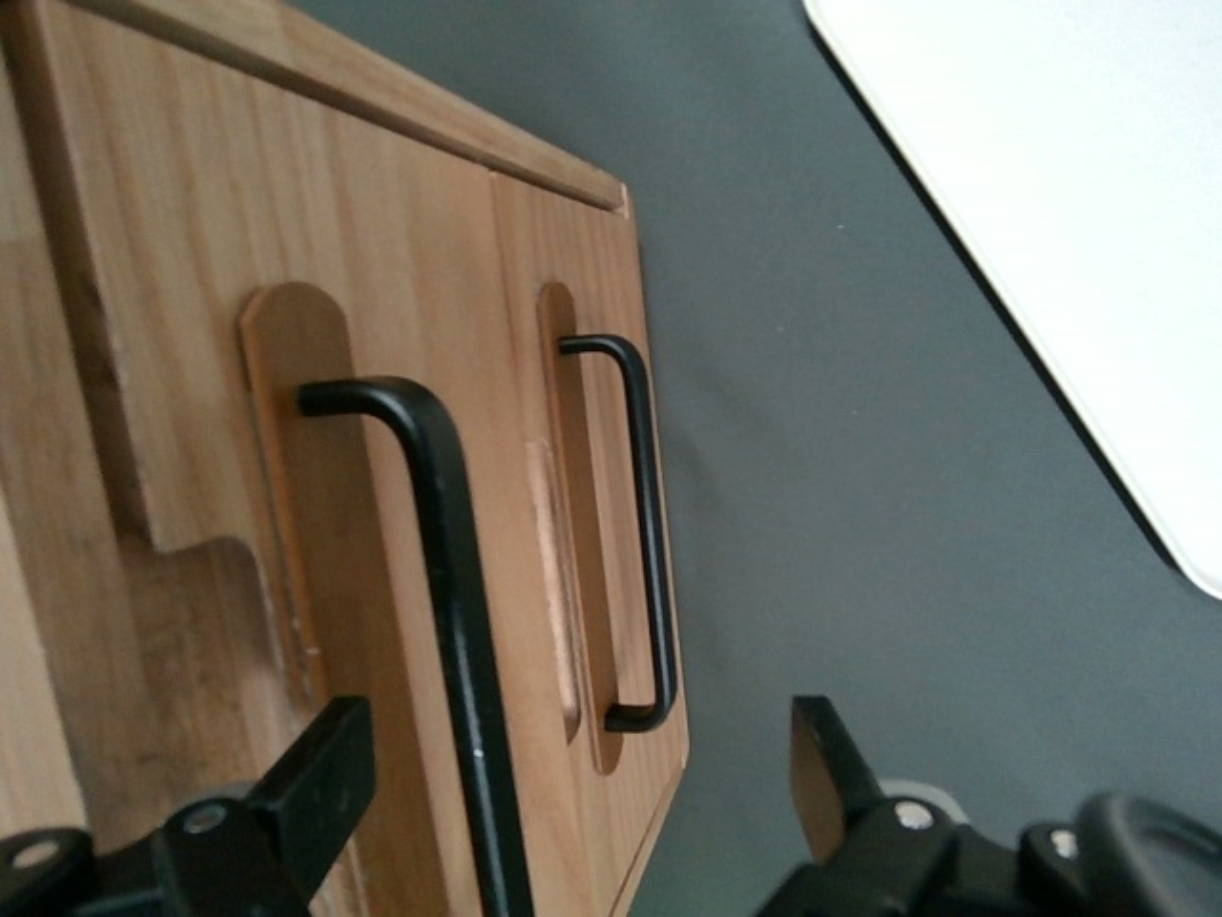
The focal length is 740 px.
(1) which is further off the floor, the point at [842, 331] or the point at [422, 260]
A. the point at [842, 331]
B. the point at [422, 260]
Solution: B
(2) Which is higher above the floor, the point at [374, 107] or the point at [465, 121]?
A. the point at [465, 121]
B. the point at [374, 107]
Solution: B
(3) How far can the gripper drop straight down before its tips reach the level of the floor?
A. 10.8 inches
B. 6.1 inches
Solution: A
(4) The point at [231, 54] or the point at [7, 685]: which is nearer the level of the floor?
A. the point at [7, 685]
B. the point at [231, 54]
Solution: B
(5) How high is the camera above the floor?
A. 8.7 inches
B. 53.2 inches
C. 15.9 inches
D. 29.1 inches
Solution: C
